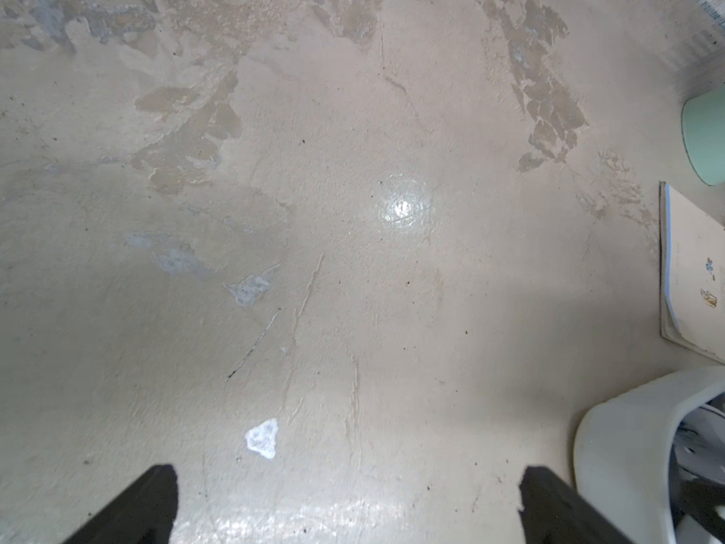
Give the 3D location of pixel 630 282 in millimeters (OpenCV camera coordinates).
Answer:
(253, 10, 346)

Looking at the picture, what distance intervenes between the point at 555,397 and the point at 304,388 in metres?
0.199

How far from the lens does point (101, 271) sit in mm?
152

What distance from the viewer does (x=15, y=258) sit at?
139 mm

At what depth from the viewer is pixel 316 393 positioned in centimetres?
18.8

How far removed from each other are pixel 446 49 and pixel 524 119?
0.087m

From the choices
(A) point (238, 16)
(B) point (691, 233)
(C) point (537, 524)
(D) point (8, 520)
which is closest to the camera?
(C) point (537, 524)

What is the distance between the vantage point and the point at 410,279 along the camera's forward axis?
0.227m

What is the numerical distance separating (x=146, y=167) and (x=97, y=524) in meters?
0.142

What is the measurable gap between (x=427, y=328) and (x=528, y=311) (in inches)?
3.77

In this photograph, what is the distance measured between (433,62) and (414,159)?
76 millimetres

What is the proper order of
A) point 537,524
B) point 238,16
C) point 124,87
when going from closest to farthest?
1. point 537,524
2. point 124,87
3. point 238,16

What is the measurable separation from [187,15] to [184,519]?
22.6 cm

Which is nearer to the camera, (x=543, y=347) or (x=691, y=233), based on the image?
(x=543, y=347)

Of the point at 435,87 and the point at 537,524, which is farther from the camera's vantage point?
the point at 435,87

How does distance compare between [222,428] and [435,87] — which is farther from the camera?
[435,87]

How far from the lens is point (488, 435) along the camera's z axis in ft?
0.782

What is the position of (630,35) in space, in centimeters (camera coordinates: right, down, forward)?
(30.4, -25.1, 42.1)

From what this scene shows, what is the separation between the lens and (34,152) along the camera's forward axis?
14.7 centimetres

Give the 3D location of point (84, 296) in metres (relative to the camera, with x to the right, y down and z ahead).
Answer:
(-0.117, 0.010, 0.148)

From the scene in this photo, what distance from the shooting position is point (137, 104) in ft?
0.550

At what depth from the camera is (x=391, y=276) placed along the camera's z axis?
0.221m

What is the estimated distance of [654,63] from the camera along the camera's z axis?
441 mm
